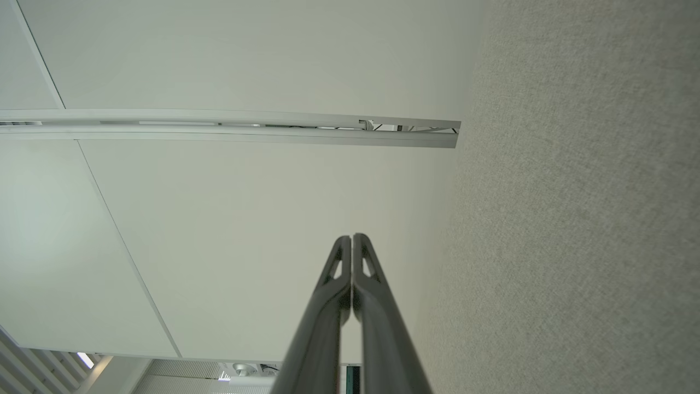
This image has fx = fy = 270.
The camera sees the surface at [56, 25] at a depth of 547 millimeters.
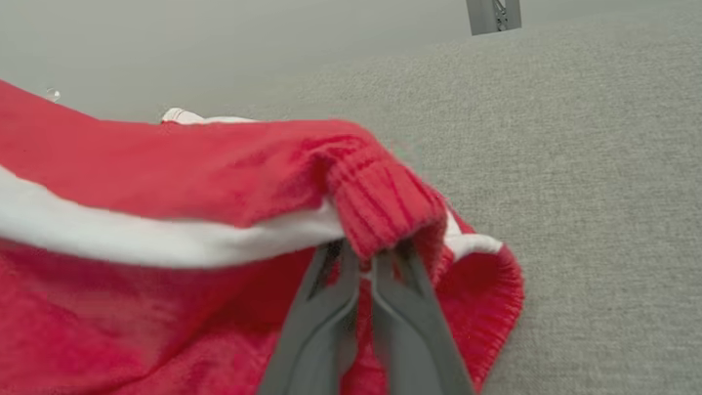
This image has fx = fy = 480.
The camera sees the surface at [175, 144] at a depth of 126 millimeters.
